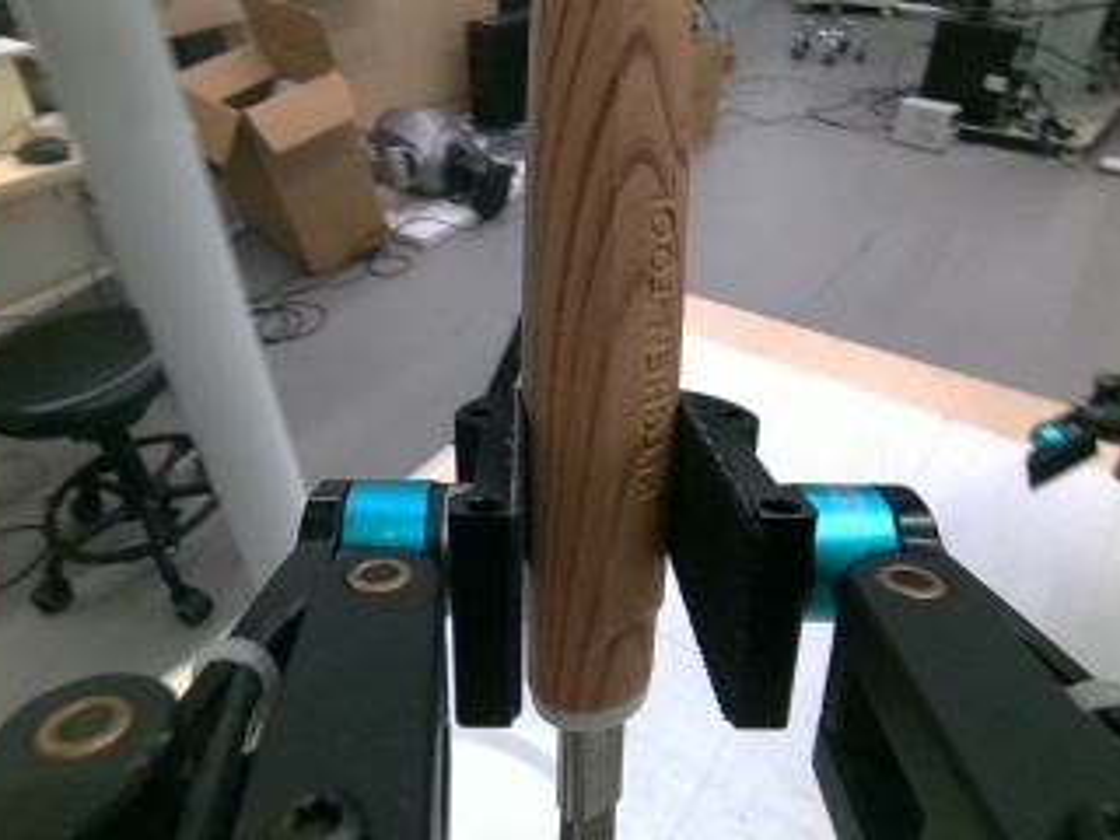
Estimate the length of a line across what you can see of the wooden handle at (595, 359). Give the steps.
Real span ≈ 2.0 cm
Edge pixels: (524, 357), (681, 362)
Span in pixels = √((681 − 524)² + (362 − 357)²) = 157 px
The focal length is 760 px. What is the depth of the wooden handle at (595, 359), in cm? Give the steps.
Depth = focal length × real span / span in pixels = 760 × 2.0 / 157 = 9.7 cm
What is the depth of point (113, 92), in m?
0.121
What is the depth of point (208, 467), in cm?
16.5
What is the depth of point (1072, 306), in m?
2.016
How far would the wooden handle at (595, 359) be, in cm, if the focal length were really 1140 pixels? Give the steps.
Depth = focal length × real span / span in pixels = 1140 × 2.0 / 157 = 14.5 cm
